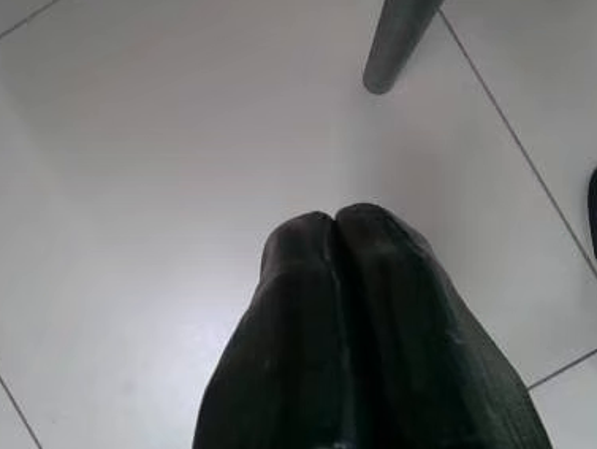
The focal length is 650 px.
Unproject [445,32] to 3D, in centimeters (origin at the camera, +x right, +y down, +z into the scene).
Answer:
(14.8, -19.2, 63.0)

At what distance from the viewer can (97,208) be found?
2.142ft

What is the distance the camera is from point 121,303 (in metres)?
0.656

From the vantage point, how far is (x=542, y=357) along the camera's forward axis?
2.098 feet

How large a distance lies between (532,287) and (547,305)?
0.022m

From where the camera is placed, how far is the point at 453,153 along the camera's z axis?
63.5 centimetres

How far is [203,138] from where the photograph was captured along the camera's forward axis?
0.643 m

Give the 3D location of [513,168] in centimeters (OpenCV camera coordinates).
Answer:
(21.5, -5.5, 63.4)

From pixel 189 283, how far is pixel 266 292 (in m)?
0.588

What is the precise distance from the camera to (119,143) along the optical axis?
0.648 m

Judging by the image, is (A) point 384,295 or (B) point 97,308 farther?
(B) point 97,308

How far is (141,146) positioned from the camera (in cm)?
64.7

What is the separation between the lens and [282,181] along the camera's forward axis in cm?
64.0

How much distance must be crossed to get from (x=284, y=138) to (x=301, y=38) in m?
0.101

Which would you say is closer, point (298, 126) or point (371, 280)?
point (371, 280)

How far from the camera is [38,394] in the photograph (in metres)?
0.666

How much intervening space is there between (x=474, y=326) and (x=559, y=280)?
618 millimetres

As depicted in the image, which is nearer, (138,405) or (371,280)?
(371,280)

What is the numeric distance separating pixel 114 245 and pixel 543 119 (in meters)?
0.452

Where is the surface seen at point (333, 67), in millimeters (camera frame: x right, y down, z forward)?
(35, -156, 630)

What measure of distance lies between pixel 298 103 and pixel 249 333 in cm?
57.9
